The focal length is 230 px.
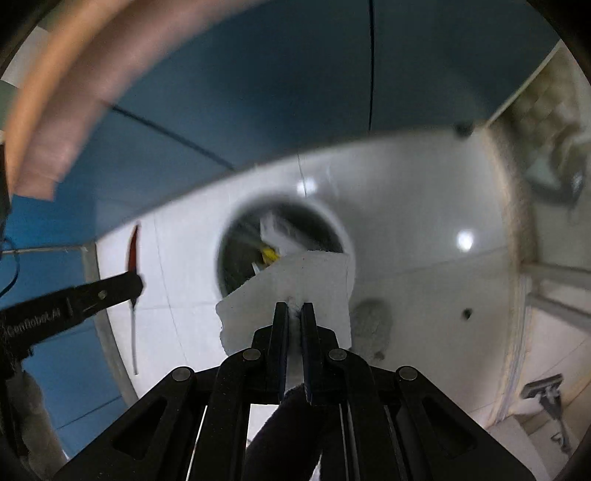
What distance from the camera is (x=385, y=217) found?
21.41 inches

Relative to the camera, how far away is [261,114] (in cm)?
32.2

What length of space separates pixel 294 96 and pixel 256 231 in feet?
0.841

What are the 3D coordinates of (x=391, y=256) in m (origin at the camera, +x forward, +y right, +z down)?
(0.544, 0.246, 0.012)

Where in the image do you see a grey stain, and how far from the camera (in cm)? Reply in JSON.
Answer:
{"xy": [371, 322], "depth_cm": 56.0}

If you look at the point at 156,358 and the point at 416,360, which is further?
the point at 156,358

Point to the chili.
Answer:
(134, 250)

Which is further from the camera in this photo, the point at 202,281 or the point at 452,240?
the point at 202,281

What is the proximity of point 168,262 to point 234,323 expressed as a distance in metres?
0.720

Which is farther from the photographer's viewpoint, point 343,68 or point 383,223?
point 383,223

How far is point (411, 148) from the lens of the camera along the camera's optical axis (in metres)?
0.515

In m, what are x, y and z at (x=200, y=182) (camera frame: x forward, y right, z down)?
(0.566, -0.261, -0.192)

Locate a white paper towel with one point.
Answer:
[296, 289]

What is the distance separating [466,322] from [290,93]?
2.262ft

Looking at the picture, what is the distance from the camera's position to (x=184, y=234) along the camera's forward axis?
2.296ft

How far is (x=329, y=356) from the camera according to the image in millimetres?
77

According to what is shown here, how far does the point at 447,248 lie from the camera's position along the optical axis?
1.651ft

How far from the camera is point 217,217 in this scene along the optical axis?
664 millimetres

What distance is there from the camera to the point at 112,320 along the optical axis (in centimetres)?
87.2

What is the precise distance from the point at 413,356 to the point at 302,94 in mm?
668
